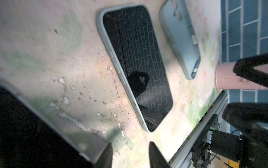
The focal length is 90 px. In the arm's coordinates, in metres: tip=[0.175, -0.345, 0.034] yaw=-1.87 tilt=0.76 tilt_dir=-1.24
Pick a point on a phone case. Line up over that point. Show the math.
Phone case: pixel (112, 55)
Going straight down, the gripper lands at: (117, 136)
Offset right in the picture: about -0.009 m
Offset up in the picture: about 0.085 m
Picture right, in the arm's axes = (cos(yaw), sin(yaw)) = (cos(-1.87), sin(-1.87)) = (-0.295, -0.956)
Picture up, in the arm's axes = (-sin(yaw), cos(yaw)) = (0.956, -0.295)
Move = offset right * picture right + offset up * picture up = -0.009 * (-0.295, -0.956) + 0.085 * (0.956, -0.295) = (0.084, -0.016) m
Target = tip + move = (0.175, -0.345) + (0.084, -0.016) = (0.259, -0.361) m
Length of the move = sqrt(0.084^2 + (-0.016)^2) = 0.086 m
Already lined up (within 0.02 m)? 0.086 >= 0.02, so no
